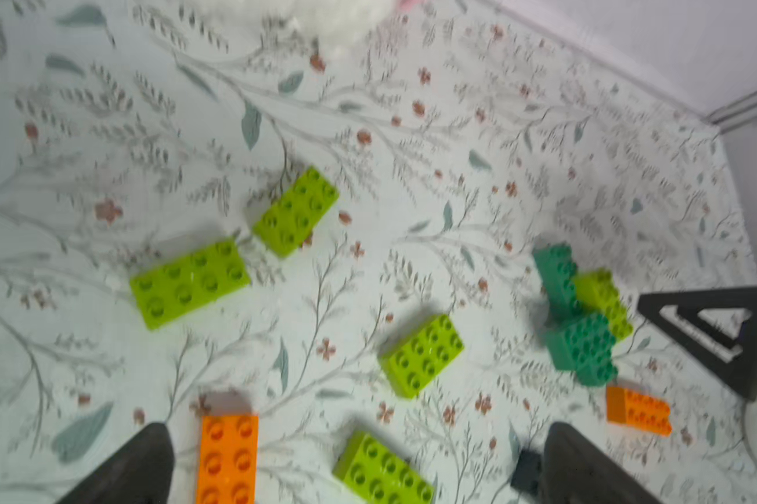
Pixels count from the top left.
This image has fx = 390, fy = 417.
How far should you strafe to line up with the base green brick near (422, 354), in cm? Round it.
Should be 4 centimeters right.
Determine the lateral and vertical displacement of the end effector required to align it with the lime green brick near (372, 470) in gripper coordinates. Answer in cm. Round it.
It's 1 centimeter right and 16 centimeters down in the gripper's frame.
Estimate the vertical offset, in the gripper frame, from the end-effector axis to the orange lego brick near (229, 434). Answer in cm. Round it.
You'd move 12 centimeters down.
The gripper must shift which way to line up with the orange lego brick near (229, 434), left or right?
Left for the orange lego brick near (229, 434).
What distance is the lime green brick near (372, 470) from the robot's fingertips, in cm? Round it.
I estimate 19 centimeters.
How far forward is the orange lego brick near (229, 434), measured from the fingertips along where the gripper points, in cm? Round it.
About 9 centimeters.
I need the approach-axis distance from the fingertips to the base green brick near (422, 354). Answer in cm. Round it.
It's 16 centimeters.
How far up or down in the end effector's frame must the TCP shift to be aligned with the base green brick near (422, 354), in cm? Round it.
The up/down move of the end effector in its own frame that lines it up with the base green brick near (422, 354) is 13 centimeters down.
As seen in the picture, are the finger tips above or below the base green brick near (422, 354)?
In the picture, the finger tips are below the base green brick near (422, 354).
